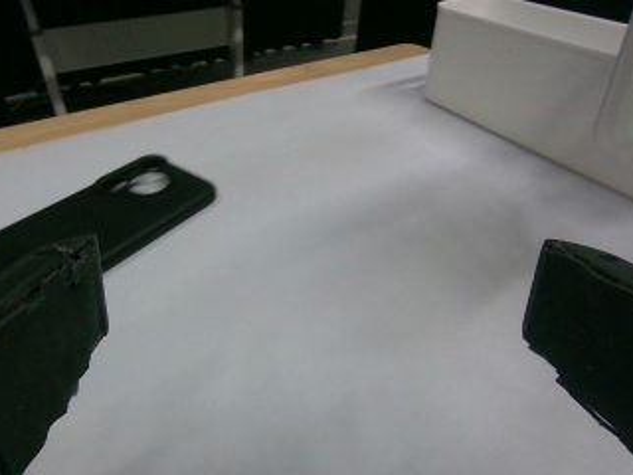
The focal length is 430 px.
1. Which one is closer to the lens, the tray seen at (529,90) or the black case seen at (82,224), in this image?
black case
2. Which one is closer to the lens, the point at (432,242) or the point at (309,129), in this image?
point at (432,242)
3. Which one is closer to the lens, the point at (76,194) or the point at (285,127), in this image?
point at (76,194)
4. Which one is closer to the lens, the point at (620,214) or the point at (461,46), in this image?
point at (620,214)
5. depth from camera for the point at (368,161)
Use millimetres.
377
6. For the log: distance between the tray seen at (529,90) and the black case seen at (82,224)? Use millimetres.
373
